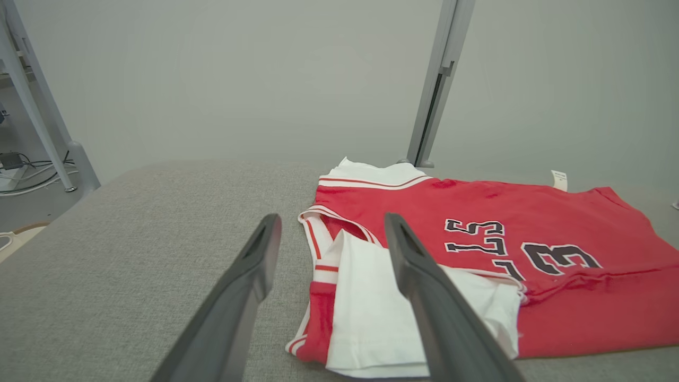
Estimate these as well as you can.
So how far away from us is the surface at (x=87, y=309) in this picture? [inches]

Approximately 7.3 inches.

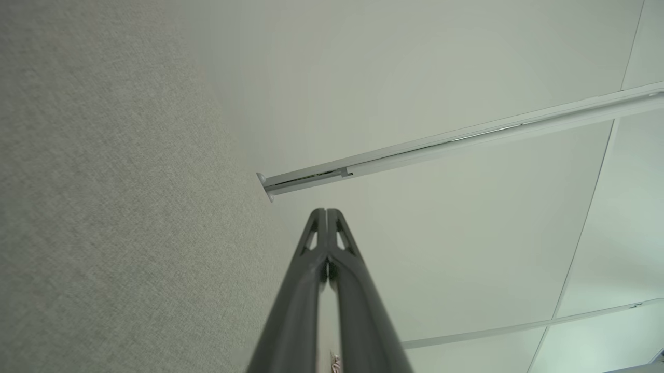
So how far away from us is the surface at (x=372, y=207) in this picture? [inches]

Approximately 33.4 inches.

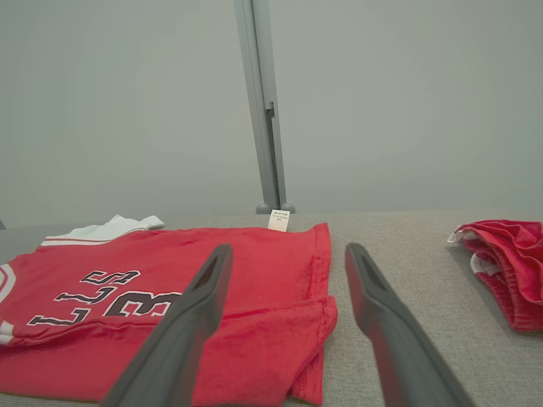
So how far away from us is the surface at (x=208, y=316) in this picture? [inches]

Approximately 3.1 inches.

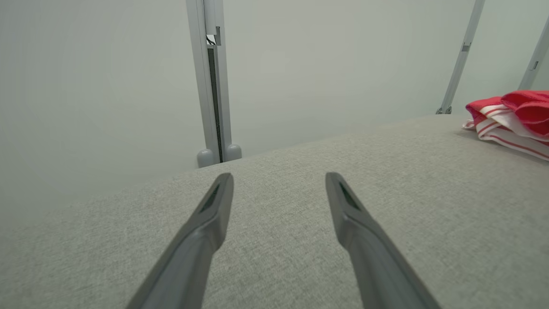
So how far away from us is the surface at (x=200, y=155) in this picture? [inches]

Approximately 22.8 inches.

